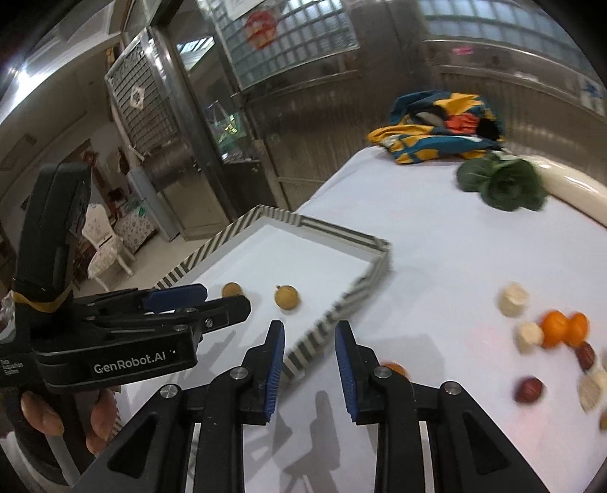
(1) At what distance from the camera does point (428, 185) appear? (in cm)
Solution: 32.9 centimeters from the camera.
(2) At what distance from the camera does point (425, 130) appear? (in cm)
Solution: 36.5 centimeters from the camera.
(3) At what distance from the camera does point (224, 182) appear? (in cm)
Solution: 178.2 centimeters from the camera.
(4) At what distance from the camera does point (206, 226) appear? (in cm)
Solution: 210.2 centimeters from the camera.
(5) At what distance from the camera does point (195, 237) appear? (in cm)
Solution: 227.6 centimeters from the camera.
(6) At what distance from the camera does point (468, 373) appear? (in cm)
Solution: 13.3 centimeters from the camera.
